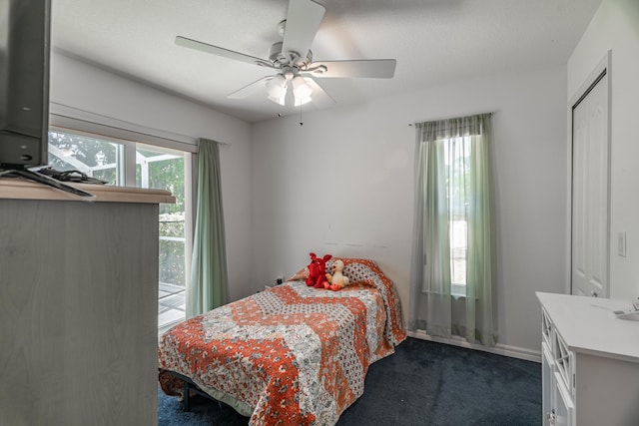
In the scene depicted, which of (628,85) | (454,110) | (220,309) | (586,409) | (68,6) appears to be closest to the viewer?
(586,409)

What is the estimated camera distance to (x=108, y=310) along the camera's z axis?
1.96ft

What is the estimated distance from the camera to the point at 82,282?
0.56 metres

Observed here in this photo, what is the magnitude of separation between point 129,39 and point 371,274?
2.80 meters

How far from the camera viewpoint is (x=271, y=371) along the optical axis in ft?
4.88

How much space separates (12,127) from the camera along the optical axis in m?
0.49

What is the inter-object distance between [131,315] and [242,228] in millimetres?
3272

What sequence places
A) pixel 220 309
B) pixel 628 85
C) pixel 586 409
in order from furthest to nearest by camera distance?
1. pixel 220 309
2. pixel 628 85
3. pixel 586 409

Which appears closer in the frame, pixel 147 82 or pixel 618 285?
pixel 618 285

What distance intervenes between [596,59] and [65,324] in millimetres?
2777

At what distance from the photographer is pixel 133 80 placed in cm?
259

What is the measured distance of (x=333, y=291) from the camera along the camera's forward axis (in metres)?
2.75

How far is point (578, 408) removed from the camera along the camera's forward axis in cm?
88

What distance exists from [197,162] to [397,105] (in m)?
2.30

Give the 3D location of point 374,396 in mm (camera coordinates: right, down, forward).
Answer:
(398, 1321, 2027)

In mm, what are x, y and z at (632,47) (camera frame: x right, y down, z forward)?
(1498, -793, 1350)

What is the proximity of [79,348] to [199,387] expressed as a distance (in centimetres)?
145

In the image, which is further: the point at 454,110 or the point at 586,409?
the point at 454,110

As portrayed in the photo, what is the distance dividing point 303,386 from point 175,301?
7.34 ft

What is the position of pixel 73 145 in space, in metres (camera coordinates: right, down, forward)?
(-2.01, -0.56, 2.31)

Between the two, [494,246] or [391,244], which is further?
[391,244]

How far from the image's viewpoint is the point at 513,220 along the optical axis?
2531 mm

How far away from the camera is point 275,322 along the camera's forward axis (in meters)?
2.03
